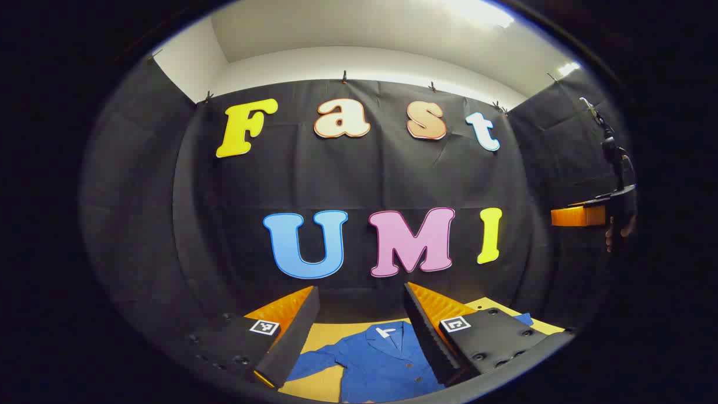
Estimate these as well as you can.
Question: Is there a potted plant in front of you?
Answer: No, none in view.

Question: Could you estimate how far the yellow table at (335,333) is from the camera? Use a full sentence.
Answer: From the lens, the yellow table at (335,333) is about 57.8 centimeters away.

Question: What distance is the spot at pixel (412,151) from the camera at? Use a full sentence.
Answer: Measured from the camera, the spot at pixel (412,151) is 70.5 centimeters away.

Question: What's the spatial distance between the spot at pixel (375,87) and the yellow table at (335,333)? Use a full sentence.
Answer: In the real scene, the spot at pixel (375,87) and the yellow table at (335,333) are separated by 122.7 centimeters, point to point.

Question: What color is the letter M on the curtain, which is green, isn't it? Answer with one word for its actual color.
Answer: Pink

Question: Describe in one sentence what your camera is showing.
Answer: A fisheye view shows two black and orange gripper fingers above a blue garment on a yellow surface, with colorful letters spelling "Fast UMI" on a black curtain behind.

Question: Looking at this photo, what's the depth of the spot at pixel (308,253)? Use a full sentence.
Answer: From the viewpoint of this photo, the spot at pixel (308,253) is 66.7 centimeters away.

